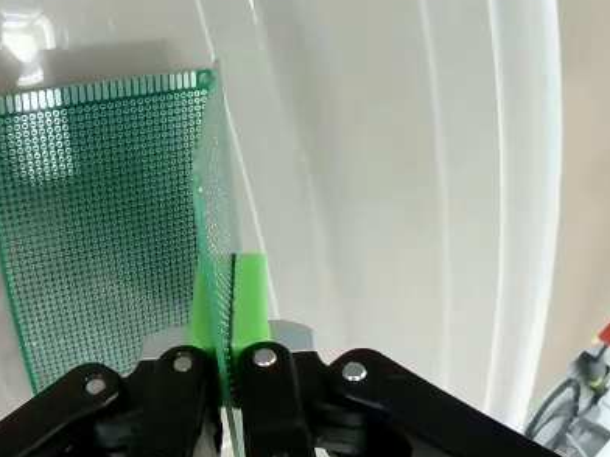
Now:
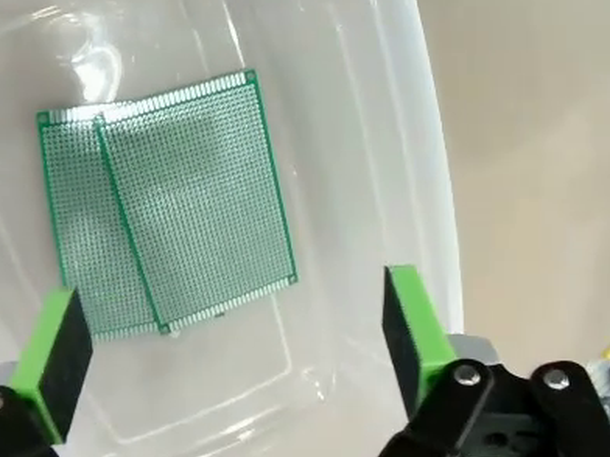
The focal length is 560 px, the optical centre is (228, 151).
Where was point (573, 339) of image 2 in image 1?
[567, 335]
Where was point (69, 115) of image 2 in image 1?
[18, 104]
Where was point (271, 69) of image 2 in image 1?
[288, 39]
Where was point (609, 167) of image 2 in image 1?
out of view
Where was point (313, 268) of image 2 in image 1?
[324, 286]
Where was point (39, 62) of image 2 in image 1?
out of view
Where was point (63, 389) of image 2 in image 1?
on the gripper
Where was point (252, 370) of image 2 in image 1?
hidden
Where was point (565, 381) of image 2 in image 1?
on the gripper
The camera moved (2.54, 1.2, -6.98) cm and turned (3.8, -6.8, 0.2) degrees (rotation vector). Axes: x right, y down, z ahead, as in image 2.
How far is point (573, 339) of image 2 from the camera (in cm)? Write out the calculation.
In image 1: (567, 335)
Lens distortion: too large to triangulate
Estimated depth ~ 43.5 cm
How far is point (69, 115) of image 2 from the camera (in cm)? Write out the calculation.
In image 1: (18, 104)
Lens distortion: too large to triangulate
Estimated depth ~ 24.5 cm
